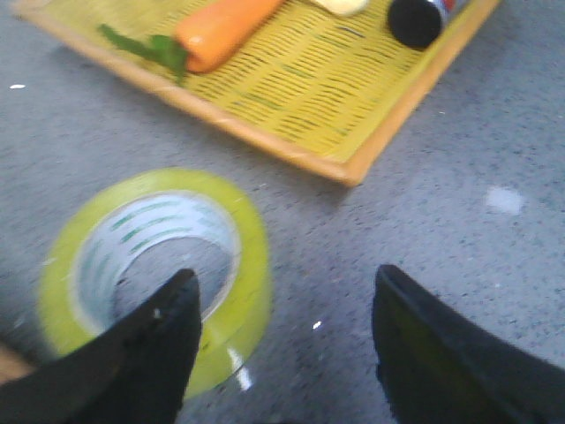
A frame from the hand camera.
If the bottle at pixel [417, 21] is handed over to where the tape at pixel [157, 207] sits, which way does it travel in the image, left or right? left
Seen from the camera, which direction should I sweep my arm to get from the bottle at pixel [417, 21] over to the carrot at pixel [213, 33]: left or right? left
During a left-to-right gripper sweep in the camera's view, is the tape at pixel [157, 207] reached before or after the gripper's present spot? before
